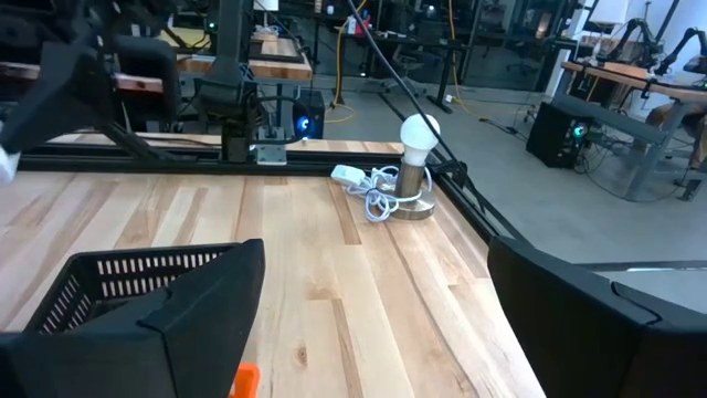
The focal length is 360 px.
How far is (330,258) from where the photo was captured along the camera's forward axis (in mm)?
458

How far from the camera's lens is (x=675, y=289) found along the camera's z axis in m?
2.015

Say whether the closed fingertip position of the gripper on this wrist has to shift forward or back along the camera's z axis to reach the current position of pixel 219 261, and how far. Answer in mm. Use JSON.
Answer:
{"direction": "back", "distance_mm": 22}

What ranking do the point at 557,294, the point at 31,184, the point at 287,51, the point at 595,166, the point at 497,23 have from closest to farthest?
the point at 557,294
the point at 31,184
the point at 287,51
the point at 595,166
the point at 497,23

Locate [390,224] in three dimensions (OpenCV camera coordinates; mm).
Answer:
(57, 38, 539)

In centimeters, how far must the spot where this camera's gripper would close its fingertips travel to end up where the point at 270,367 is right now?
25.8

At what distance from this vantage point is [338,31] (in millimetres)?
4127

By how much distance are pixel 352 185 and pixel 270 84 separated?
881 millimetres

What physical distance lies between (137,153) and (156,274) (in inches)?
12.19

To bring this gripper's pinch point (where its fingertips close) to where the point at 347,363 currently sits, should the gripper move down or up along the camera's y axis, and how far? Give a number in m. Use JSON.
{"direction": "down", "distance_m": 0.131}

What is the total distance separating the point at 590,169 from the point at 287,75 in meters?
3.208

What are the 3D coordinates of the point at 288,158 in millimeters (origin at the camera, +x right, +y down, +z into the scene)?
(-120, -77, 683)

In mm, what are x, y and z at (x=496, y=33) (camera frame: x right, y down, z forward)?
(1674, -1918, 4151)

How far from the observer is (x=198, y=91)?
555mm

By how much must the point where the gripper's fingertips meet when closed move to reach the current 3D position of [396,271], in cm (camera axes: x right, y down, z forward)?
(4.4, 7.1, 33.9)

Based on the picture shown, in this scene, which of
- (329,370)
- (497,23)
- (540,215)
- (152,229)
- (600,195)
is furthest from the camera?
(497,23)

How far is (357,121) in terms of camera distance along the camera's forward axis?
141.03 inches

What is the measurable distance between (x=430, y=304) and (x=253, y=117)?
1.311ft

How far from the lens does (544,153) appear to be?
345.9 cm

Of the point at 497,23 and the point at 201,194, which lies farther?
the point at 497,23

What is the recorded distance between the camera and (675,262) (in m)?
2.224

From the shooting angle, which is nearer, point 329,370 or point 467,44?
point 329,370

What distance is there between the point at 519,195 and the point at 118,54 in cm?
295.5

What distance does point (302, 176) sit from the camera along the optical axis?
0.648 metres

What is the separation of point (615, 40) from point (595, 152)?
982mm

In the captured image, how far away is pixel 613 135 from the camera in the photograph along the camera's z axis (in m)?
3.330

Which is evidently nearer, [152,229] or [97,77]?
[97,77]
